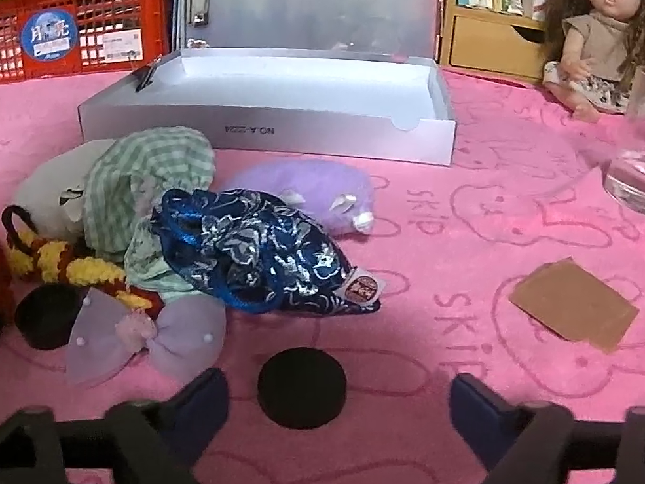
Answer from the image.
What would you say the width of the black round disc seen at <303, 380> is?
33 mm

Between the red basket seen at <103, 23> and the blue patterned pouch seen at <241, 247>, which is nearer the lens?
the blue patterned pouch

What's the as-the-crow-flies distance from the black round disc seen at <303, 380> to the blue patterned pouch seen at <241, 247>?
55 mm

